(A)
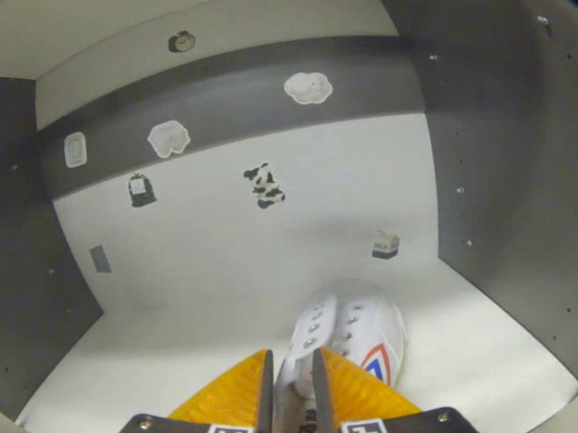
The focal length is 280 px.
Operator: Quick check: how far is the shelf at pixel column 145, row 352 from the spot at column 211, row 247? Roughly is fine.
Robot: 0.16 m
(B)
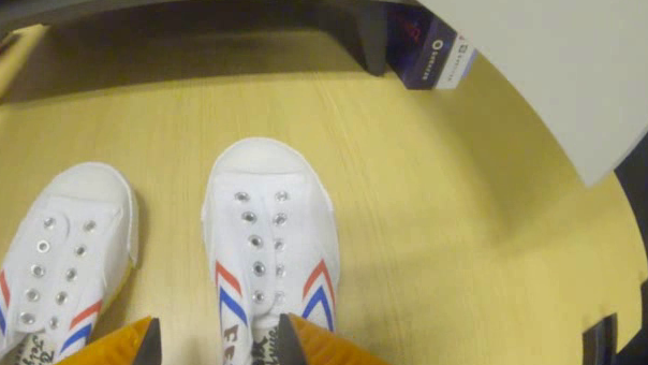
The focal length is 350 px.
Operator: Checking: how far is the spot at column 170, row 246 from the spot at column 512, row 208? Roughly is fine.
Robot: 0.30 m
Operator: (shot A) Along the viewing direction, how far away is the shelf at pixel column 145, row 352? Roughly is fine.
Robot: 0.23 m
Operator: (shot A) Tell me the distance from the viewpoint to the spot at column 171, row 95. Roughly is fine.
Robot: 0.26 m
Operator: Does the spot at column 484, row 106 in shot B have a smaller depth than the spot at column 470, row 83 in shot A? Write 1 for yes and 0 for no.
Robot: 0
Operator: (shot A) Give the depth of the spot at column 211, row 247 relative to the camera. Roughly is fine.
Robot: 0.31 m
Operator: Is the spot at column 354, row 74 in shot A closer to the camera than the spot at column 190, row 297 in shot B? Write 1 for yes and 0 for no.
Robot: 0
